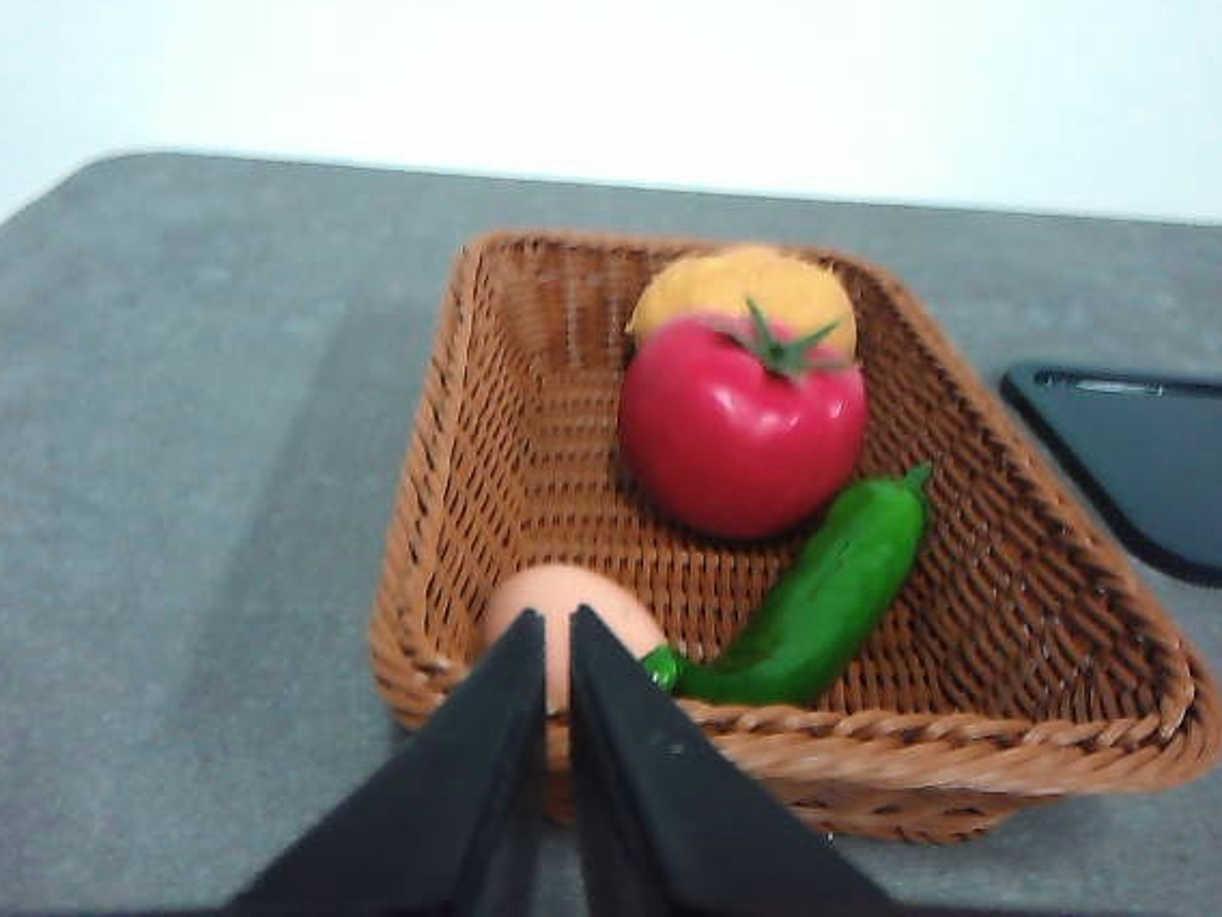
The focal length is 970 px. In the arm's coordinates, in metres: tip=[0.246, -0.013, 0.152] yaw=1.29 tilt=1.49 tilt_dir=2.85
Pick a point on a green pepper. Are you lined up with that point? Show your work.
Green pepper: at (822, 590)
Going straight down, the gripper lands: below the image
Gap right in the image ≈ 0.081 m
Gap up in the image ≈ 0.135 m
Image right, in the arm's axes = (cos(yaw), sin(yaw)) = (cos(1.29), sin(1.29)) = (0.277, 0.961)
Image up, in the arm's axes = (-sin(yaw), cos(yaw)) = (-0.961, 0.277)
Move = gap right × image right + gap up × image up = 0.081 × (0.277, 0.961) + 0.135 × (-0.961, 0.277) = (-0.107, 0.115) m
New position = tip + move = (0.246, -0.013) + (-0.107, 0.115) = (0.139, 0.102) m
Distance to move = √((-0.107)² + 0.115²) = 0.157 m
Lined up (within 0.02 m)? 0.157 ≥ 0.02, so no
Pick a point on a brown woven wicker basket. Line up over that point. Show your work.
Brown woven wicker basket: at (498, 425)
Going straight down, the gripper lands: below the image
Gap right in the image ≈ -0.018 m
Gap up in the image ≈ 0.218 m
Image right, in the arm's axes = (cos(yaw), sin(yaw)) = (cos(1.29), sin(1.29)) = (0.277, 0.961)
Image up, in the arm's axes = (-sin(yaw), cos(yaw)) = (-0.961, 0.277)
Move = gap right × image right + gap up × image up = -0.018 × (0.277, 0.961) + 0.218 × (-0.961, 0.277) = (-0.214, 0.043) m
New position = tip + move = (0.246, -0.013) + (-0.214, 0.043) = (0.032, 0.030) m
Distance to move = √((-0.214)² + 0.043²) = 0.218 m
Lined up to begin with (within 0.02 m)? 0.218 ≥ 0.02, so no
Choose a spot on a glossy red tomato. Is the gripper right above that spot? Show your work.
Glossy red tomato: at (743, 429)
Going straight down, the gripper lands: below the image
Gap right in the image ≈ 0.061 m
Gap up in the image ≈ 0.178 m
Image right, in the arm's axes = (cos(yaw), sin(yaw)) = (cos(1.29), sin(1.29)) = (0.277, 0.961)
Image up, in the arm's axes = (-sin(yaw), cos(yaw)) = (-0.961, 0.277)
Move = gap right × image right + gap up × image up = 0.061 × (0.277, 0.961) + 0.178 × (-0.961, 0.277) = (-0.154, 0.108) m
New position = tip + move = (0.246, -0.013) + (-0.154, 0.108) = (0.092, 0.095) m
Distance to move = √((-0.154)² + 0.108²) = 0.188 m
Lined up (within 0.02 m)? 0.188 ≥ 0.02, so no
